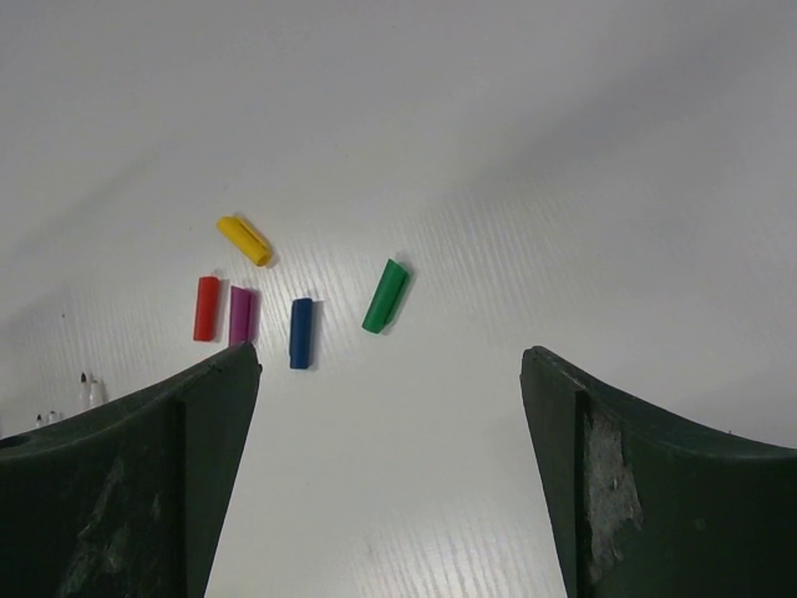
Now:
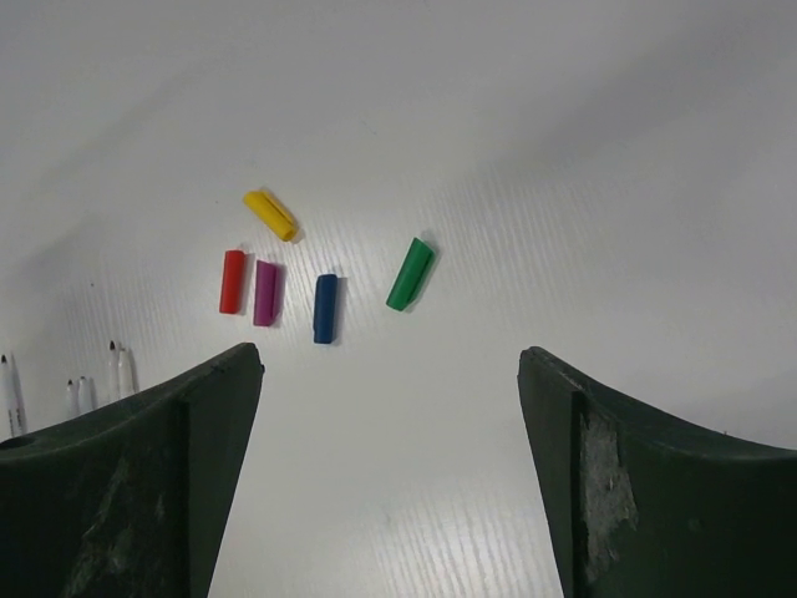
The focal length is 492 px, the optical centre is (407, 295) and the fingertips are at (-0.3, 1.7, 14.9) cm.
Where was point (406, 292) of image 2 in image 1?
[382, 314]
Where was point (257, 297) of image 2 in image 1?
[231, 323]
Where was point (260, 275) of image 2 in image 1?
[235, 301]
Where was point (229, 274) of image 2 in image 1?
[203, 301]
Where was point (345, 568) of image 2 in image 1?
out of view
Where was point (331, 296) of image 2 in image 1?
[307, 320]
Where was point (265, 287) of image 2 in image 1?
[240, 313]
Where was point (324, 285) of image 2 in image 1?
[299, 310]
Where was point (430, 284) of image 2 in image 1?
[406, 306]
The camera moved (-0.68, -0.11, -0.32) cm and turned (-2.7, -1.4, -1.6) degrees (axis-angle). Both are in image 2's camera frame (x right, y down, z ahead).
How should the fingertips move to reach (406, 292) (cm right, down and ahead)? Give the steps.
Match in image 1: (382, 314)
Lens distortion: small
Without the rotation = (382, 314) rotated by (2.7, 1.4, 1.6) degrees = (394, 290)
Shift in x = 394 − 406 = -12 px
Pixels from centre = 394 − 407 = -13 px
Depth = (focal length × move right − pixels from centre × move ahead) ÷ shift = (492 × (-0.68) − (-13) × (-0.32)) ÷ (-12) = (-334.56 − 4.16) ÷ (-12) = -338.72 ÷ (-12) = 28.2 cm
Right of the camera = (x − centre x) × depth ÷ focal length = (406 − 407) × 28.2 ÷ 492 = -0.1 cm
Down from the camera = (y − centre y) × depth ÷ focal length = (292 − 295) × 28.2 ÷ 492 = -0.2 cm
From the fingertips = (right, down, depth) − fingertips = (-0.1, -0.2, 28.2) − (-0.3, 1.7, 14.9) = (0.2, -1.9, 13.3) cm
Between the fingers? no
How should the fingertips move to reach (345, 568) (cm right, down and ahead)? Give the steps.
Match in image 1: out of view, so can't triangulate
Depth ≈ 28.6 cm
Right of the camera ≈ -3.7 cm
Down from the camera ≈ 16.1 cm
From the fingertips = (right, down, depth) − fingertips = (-3.7, 16.1, 28.6) − (-0.3, 1.7, 14.9) = (-3.4, 14.4, 13.7) cm
Between the fingers? no
